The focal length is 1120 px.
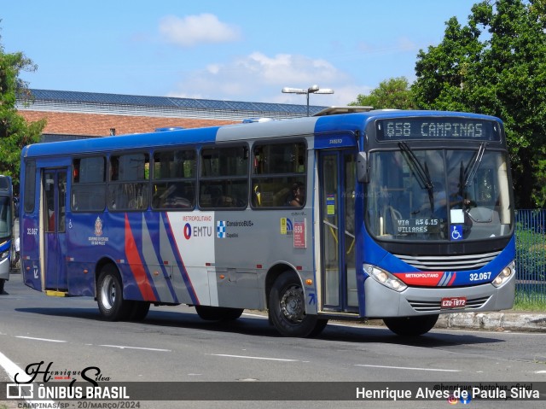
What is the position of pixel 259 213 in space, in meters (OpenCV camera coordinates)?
(-0.20, 0.13, 17.17)

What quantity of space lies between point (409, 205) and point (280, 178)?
2.39 meters

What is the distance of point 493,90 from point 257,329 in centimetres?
2278

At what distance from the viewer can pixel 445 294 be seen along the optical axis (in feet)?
50.1

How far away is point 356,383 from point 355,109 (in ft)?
21.4

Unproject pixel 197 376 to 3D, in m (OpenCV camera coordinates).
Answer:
(-0.80, 1.82, 11.86)

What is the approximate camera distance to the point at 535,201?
45.5 meters

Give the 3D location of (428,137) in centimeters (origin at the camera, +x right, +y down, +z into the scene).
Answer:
(217, -94, 1562)

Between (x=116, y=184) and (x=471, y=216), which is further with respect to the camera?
(x=116, y=184)

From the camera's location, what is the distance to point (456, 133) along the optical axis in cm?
1583

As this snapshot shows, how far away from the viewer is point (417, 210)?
15266mm

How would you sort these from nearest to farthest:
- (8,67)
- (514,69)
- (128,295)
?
(128,295) < (514,69) < (8,67)

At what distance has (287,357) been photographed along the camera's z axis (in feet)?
45.1

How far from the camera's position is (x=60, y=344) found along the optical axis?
15617mm

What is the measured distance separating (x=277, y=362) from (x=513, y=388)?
3.20 metres

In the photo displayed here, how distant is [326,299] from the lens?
16.0 meters

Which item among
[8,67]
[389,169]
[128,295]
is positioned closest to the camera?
[389,169]

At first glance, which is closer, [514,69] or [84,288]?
[84,288]

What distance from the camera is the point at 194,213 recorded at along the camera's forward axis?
18547 mm

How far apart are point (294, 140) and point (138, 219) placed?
172 inches

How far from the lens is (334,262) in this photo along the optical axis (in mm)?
15977

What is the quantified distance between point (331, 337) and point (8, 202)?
18.5 meters

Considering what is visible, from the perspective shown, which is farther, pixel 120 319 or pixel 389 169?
pixel 120 319
